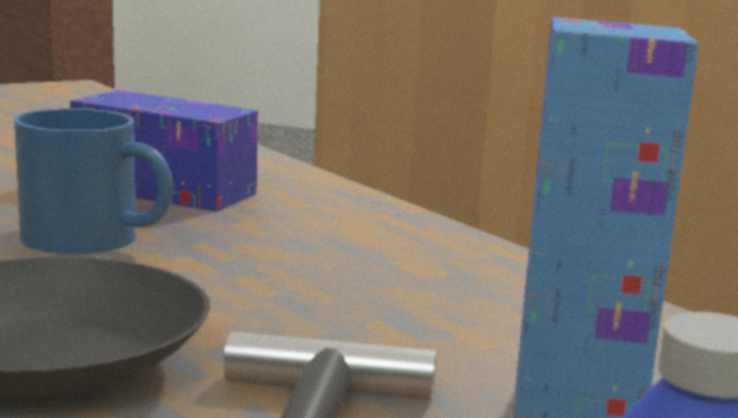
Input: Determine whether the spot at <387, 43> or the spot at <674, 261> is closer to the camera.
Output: The spot at <674, 261>.
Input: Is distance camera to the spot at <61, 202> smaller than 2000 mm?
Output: Yes.
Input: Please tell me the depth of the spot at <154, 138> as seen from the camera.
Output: ~930 mm.
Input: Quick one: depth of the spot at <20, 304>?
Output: ~673 mm.
